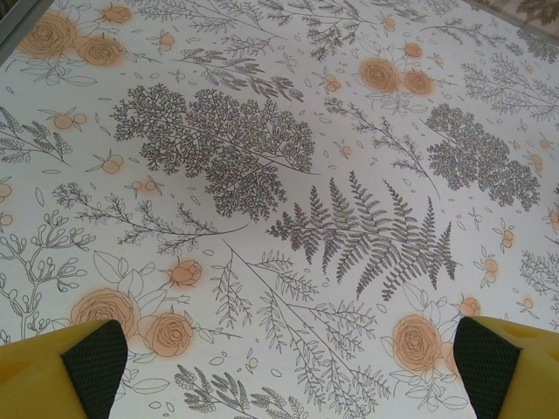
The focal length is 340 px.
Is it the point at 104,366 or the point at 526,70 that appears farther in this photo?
the point at 526,70

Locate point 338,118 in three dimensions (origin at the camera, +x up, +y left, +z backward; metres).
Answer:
(0.080, -0.049, -0.296)

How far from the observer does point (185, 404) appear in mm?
206

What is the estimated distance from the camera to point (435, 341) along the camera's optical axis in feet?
0.833

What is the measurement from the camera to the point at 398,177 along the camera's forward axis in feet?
0.956

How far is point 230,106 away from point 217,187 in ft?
0.235

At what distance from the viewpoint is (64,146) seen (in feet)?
0.775

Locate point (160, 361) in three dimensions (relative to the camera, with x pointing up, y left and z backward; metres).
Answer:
(-0.094, 0.076, -0.210)

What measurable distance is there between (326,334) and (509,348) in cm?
17.7

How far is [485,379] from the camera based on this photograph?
0.263ft

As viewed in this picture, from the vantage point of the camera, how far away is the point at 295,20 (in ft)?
1.048

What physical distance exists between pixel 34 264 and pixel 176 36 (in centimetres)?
20.6

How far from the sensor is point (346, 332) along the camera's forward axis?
0.241m

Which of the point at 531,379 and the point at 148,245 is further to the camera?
the point at 148,245

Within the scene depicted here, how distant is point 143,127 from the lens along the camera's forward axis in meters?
0.254

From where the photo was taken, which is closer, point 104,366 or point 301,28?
point 104,366

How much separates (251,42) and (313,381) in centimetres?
27.7
